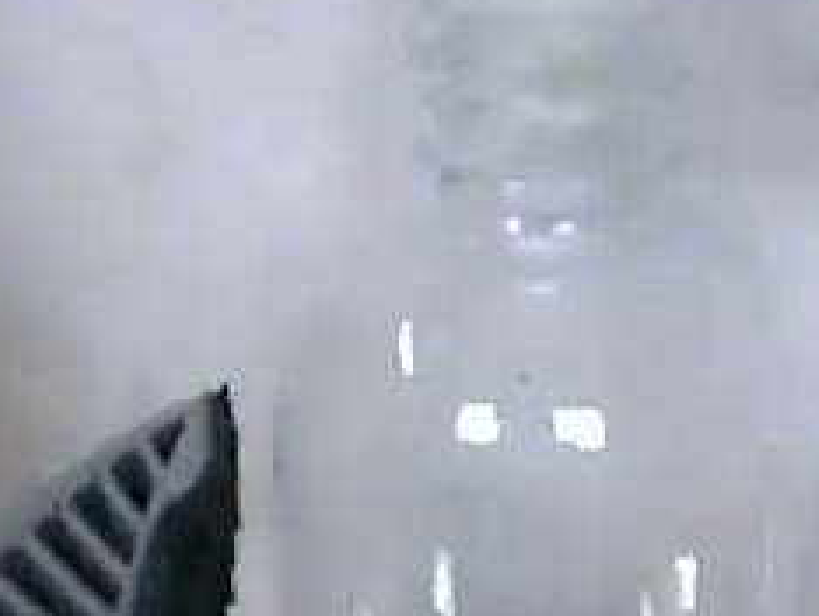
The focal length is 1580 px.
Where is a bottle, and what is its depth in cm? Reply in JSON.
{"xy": [533, 498], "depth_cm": 15.7}
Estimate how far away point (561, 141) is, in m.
0.14
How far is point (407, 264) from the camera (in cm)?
15.0
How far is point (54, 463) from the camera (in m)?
0.16
